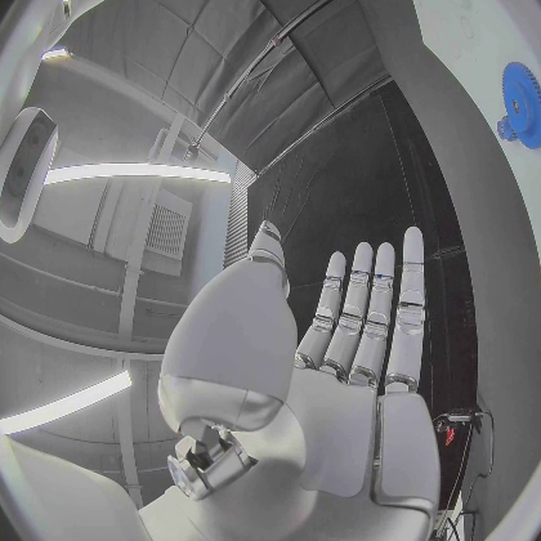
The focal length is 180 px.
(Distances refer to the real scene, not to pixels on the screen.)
Going straight from the spot at pixel (433, 205) to the spot at pixel (389, 206) covers 6.8 in.
The distance between the camera and the spot at pixel (433, 205) comes out to 18.0 in.
Along the viewing axis, the spot at pixel (322, 162) lies beyond the spot at pixel (389, 206) by 9.0 in.
The direct distance between the spot at pixel (329, 83) and the spot at pixel (201, 171) works out to 45.1 in.
Measured from the camera, the closer of the spot at pixel (201, 171) and the spot at pixel (294, 191) is the spot at pixel (294, 191).
Measured point to point, the spot at pixel (433, 183) and the spot at pixel (322, 162) are 20.3 in apart.
